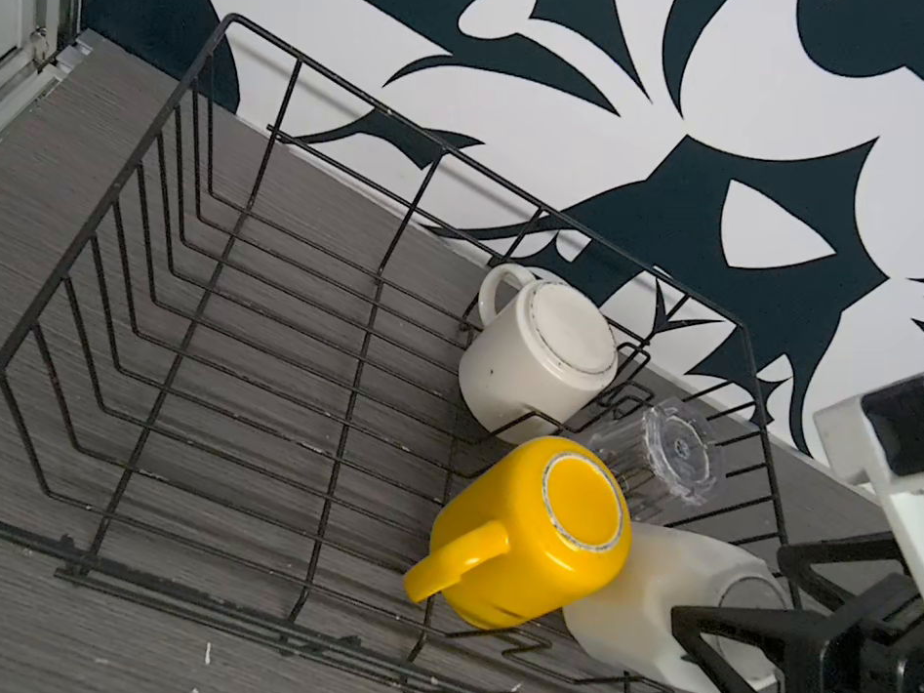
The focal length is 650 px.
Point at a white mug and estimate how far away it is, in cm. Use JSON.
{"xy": [543, 354], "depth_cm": 41.3}
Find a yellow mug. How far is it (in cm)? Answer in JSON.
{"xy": [531, 542], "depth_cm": 31.8}
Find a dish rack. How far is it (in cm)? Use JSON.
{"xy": [224, 440], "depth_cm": 39.4}
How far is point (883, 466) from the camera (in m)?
0.240
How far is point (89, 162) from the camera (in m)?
0.455
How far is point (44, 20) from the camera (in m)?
0.521
